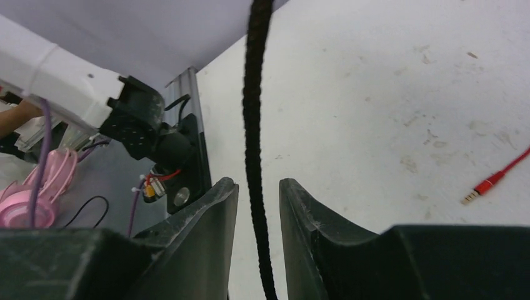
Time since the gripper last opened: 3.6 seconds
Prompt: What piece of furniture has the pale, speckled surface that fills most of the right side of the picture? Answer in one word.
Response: table

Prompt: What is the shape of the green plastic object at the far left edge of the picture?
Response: It's pink, not green, and looks rounded.

Prompt: Is the target, the red jack plug at 484,184, left or right of where the fingers are?
Response: right

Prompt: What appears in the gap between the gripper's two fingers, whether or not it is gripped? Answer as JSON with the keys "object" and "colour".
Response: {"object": "long thin strip", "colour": "black"}

Prompt: how far do the fingers have to go forward to get to the red jack plug at 484,184
Response: 1.3 in

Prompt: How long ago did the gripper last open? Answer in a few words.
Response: 3.6 seconds ago

